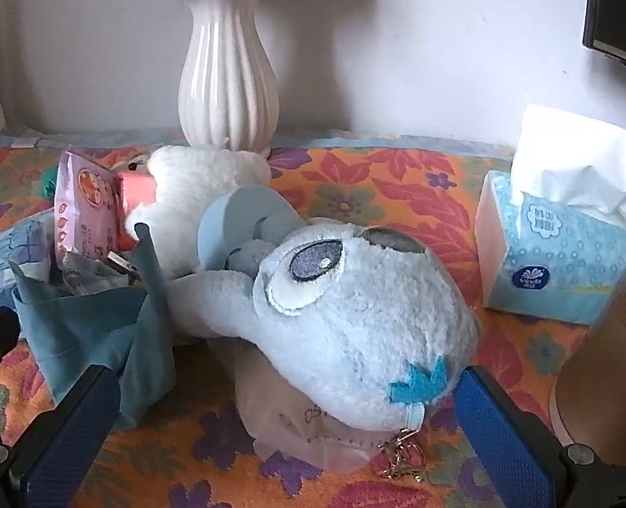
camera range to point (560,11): 32.3 cm
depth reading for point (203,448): 13.9 cm
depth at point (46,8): 34.7 cm
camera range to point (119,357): 13.1 cm
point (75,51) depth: 38.4 cm
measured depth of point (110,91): 41.6 cm
